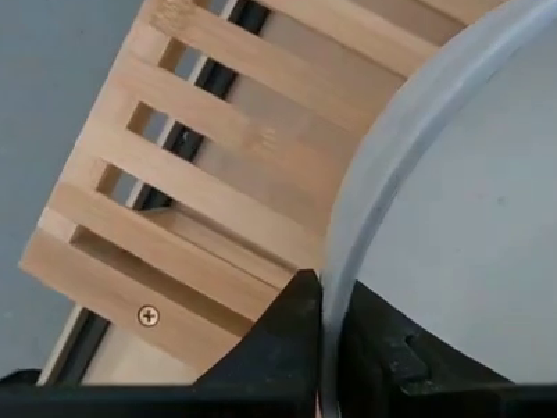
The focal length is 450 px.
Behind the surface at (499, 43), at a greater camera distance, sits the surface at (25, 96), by 1.15 m.
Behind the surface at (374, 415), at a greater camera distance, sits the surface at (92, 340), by 0.28 m.
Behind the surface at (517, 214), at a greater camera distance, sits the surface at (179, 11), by 0.05 m.
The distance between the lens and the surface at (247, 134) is 0.17 m.
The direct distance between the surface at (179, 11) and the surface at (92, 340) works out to 0.27 m.
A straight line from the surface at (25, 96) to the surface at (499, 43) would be 1.39 m long.
